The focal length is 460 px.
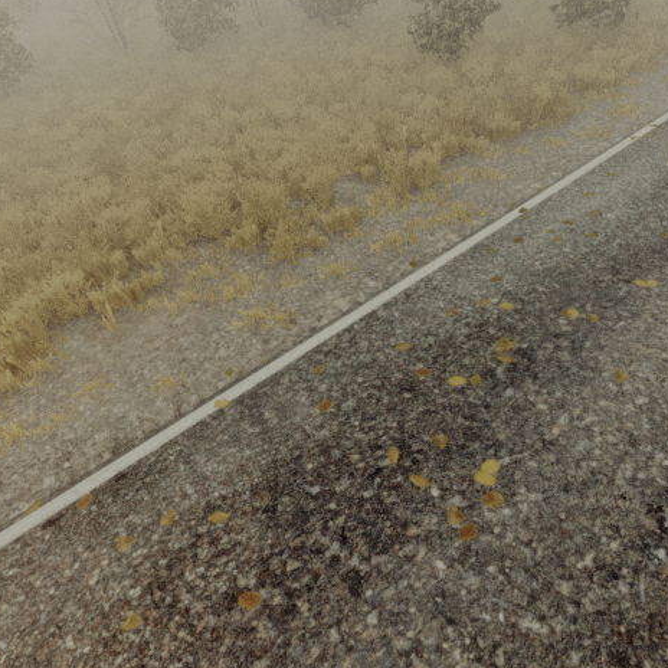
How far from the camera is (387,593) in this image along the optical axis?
9.28 feet

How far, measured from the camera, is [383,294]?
541 cm

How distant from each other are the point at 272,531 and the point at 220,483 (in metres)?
0.66

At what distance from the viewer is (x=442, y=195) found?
294 inches

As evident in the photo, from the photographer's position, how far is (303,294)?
19.4ft

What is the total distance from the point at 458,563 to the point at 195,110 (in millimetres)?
12284

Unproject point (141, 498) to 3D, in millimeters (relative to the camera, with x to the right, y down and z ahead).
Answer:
(-1548, 1341, 3721)

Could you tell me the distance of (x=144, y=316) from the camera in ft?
19.7

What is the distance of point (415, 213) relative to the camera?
7.11m

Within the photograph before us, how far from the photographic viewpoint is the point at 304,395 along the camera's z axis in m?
4.32

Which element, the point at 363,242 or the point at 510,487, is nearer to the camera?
the point at 510,487

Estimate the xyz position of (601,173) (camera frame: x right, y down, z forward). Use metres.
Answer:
(4.04, -2.41, 6.93)

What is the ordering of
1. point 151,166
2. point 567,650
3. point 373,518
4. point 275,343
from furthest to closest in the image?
point 151,166 → point 275,343 → point 373,518 → point 567,650

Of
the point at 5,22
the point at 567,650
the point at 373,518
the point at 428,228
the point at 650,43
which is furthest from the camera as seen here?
the point at 5,22

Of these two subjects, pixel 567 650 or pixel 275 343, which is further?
pixel 275 343

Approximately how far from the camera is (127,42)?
2154 centimetres

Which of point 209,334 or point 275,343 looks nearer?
point 275,343

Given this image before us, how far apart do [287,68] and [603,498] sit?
46.8ft

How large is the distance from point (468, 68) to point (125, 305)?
33.2 feet

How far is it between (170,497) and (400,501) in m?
1.84

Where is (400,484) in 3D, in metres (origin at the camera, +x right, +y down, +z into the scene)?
(0.51, 1.15, 3.41)

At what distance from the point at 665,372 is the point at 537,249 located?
2243 millimetres

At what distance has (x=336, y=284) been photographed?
5.97 m
